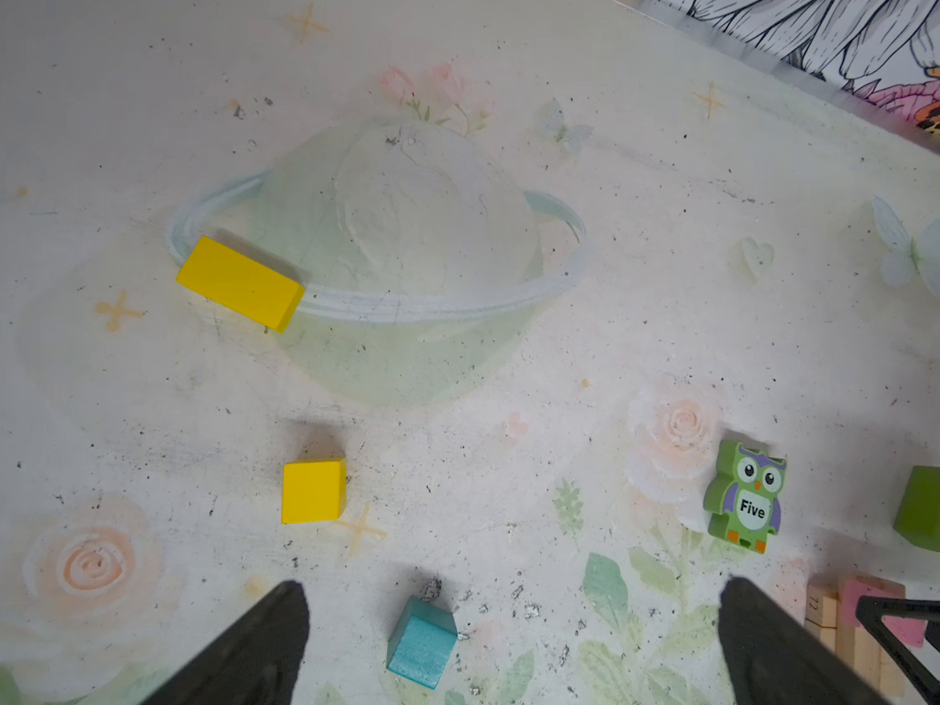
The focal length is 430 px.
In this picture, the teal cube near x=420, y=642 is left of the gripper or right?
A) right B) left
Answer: B
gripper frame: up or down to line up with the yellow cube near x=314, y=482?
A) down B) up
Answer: A
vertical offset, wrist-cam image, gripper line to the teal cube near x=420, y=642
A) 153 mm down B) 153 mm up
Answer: A
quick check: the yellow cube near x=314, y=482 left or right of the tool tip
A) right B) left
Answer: B
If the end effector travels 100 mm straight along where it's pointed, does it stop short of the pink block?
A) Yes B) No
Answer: A
